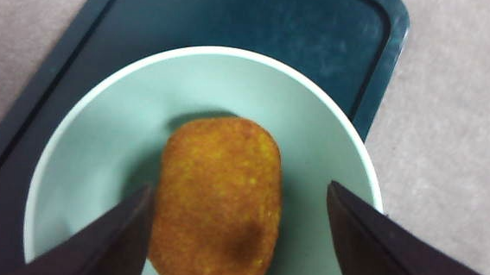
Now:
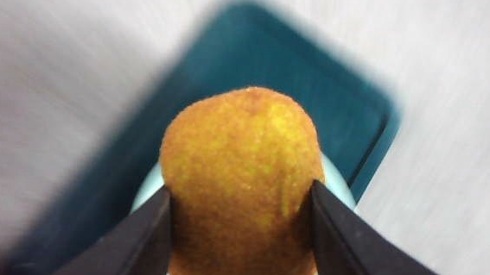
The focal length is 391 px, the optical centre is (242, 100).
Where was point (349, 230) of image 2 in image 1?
on the gripper
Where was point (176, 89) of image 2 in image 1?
[107, 29]
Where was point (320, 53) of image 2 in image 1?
out of view
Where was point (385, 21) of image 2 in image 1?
out of view
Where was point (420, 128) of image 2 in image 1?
[431, 39]
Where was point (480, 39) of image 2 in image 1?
out of view
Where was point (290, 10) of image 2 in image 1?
out of view
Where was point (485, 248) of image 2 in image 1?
out of view
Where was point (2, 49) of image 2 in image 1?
out of view
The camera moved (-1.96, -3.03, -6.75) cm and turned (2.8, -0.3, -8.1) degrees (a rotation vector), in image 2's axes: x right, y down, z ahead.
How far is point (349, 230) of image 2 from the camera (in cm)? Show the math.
Same point in image 1: it moves with the camera, so can't triangulate
Estimated depth ≈ 9.0 cm
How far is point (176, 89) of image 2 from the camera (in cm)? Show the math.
Same point in image 1: (107, 29)
Lens distortion: small
Corrected for the turn = (107, 29) rotated by (-2.8, 0.3, 8.1) degrees = (120, 31)
Disparity in y = 31 − 89 = -58 px
Pixels from centre = 31 − 100 = -69 px
Depth = (focal length × move down − pixels from centre × move ahead) ÷ disparity = (391 × (-3.03) − (-69) × (-6.75)) ÷ (-58) = (-1184.73 − 465.75) ÷ (-58) = -1650.48 ÷ (-58) = 28.5 cm
